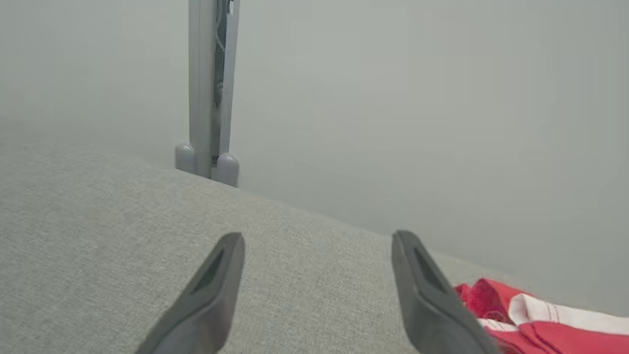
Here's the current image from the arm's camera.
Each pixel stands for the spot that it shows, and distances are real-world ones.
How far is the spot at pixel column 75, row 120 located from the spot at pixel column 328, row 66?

522 millimeters

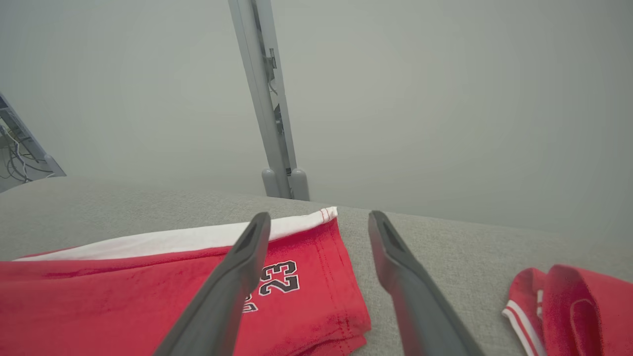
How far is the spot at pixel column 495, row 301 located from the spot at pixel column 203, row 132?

660 millimeters

